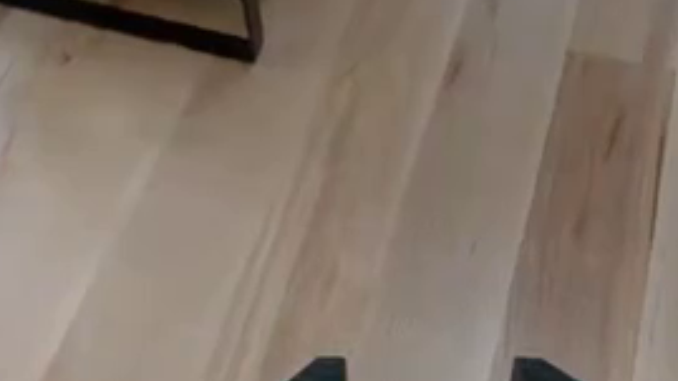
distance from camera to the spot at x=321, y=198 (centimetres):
29.2
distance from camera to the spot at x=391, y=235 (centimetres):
28.3
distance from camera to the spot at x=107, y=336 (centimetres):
26.3
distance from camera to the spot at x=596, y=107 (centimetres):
31.4
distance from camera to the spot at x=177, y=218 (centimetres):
28.8
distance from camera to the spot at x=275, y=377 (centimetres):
25.5
